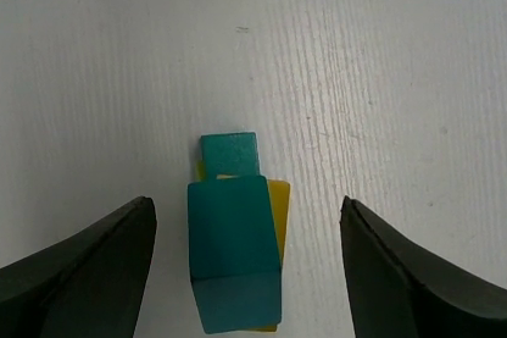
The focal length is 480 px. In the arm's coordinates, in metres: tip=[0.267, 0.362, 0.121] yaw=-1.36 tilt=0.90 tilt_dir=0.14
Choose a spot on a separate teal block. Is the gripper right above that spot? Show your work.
Separate teal block: at (227, 153)
Going straight down, the gripper lands at: (247, 210)
Offset right in the image ≈ -0.005 m
Offset up in the image ≈ 0.019 m
Image right, in the arm's axes = (cos(yaw), sin(yaw)) = (cos(-1.36), sin(-1.36)) = (0.209, -0.978)
Image up, in the arm's axes = (-sin(yaw), cos(yaw)) = (0.978, 0.209)
Move = offset right * image right + offset up * image up = -0.005 * (0.209, -0.978) + 0.019 * (0.978, 0.209) = (0.018, 0.009) m
New position = tip + move = (0.267, 0.362) + (0.018, 0.009) = (0.285, 0.371) m
Distance to move = sqrt(0.018^2 + 0.009^2) = 0.02012 m
Lined up (within 0.02 m)? 0.02012 >= 0.02, so no
